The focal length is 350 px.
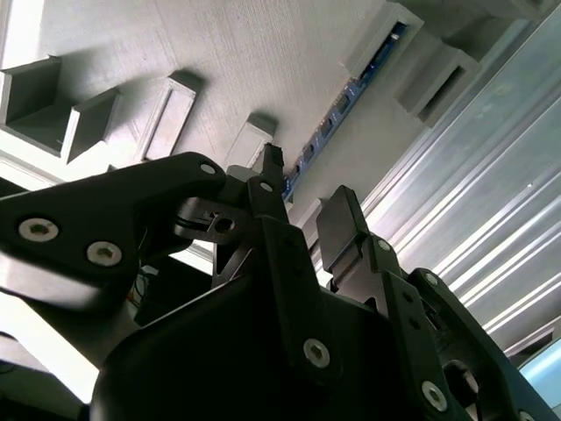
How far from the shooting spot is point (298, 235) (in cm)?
9.9

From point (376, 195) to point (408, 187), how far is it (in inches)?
0.81

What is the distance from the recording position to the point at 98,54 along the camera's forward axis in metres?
0.185

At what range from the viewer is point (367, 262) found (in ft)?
0.379

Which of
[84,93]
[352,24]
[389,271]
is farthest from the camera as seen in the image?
[84,93]

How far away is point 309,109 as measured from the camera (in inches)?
7.67

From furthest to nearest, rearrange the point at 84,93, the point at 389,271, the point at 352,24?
the point at 84,93 > the point at 352,24 > the point at 389,271

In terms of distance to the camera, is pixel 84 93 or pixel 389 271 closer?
pixel 389 271

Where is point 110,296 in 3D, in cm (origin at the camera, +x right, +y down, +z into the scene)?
(-3.3, 1.7, 6.6)

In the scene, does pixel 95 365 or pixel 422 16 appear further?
pixel 422 16

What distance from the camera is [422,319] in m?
0.092

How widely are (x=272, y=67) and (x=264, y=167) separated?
79mm

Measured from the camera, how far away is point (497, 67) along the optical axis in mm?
184

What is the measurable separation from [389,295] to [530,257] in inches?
8.50

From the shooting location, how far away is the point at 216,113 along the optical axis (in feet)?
0.652

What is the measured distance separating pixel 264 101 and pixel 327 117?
36mm

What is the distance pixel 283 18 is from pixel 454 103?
106 millimetres

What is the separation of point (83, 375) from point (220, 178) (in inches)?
2.55

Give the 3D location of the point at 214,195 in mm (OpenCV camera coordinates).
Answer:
(-20, -4, 107)

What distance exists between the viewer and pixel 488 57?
18.1cm

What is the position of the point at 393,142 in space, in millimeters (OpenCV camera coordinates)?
(67, -38, 203)

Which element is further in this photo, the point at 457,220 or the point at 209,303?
the point at 457,220

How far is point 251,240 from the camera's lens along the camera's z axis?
9.9 centimetres
